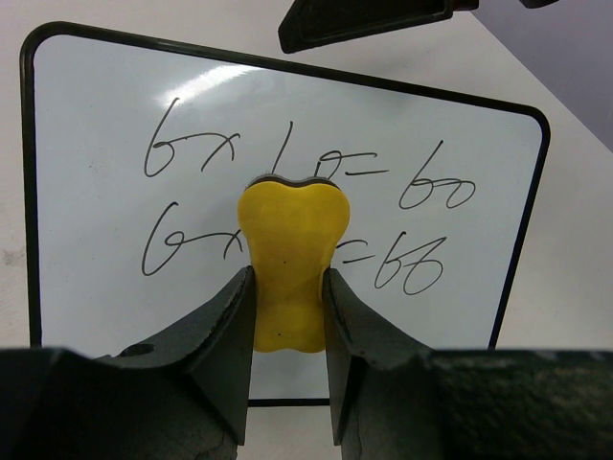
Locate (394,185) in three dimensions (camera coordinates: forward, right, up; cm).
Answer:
(22.6, 5.4, 2.9)

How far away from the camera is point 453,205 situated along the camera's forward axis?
237mm

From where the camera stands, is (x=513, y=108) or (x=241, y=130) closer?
(x=241, y=130)

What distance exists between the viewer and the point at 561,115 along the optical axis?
0.485 m

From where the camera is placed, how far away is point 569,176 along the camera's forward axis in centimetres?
44.2

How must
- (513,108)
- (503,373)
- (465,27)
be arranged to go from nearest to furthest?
(503,373), (513,108), (465,27)

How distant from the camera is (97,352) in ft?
0.707

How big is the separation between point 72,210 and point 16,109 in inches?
7.57

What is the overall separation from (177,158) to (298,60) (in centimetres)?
26.7

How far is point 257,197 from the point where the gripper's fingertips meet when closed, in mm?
36

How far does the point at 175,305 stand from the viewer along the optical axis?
218mm

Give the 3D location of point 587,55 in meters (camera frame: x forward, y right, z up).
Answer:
(0.494, 0.375, 0.237)

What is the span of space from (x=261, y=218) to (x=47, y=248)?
137 millimetres

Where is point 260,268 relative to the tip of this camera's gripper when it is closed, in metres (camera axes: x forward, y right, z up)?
(-0.008, -0.012, 0.004)

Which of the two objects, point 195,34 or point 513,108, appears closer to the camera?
point 513,108

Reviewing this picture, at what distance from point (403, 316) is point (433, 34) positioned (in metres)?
0.409

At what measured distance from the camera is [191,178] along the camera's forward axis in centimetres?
20.4

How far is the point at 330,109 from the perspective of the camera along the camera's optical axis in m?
0.209

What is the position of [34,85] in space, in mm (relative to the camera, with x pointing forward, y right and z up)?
(179, -130, 71)

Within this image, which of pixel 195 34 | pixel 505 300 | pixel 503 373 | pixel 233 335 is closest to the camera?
pixel 503 373

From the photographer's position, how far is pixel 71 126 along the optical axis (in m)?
0.186

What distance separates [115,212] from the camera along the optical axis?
0.200 meters

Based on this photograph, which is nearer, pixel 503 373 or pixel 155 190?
pixel 503 373

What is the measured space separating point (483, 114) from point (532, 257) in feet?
0.719

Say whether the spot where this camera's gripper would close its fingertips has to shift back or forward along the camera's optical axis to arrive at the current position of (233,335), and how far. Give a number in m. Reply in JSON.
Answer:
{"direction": "back", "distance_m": 0.066}

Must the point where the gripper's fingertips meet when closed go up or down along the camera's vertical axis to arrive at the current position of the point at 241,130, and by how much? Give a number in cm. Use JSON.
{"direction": "up", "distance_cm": 7.3}

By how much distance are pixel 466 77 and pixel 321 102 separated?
1.155 feet
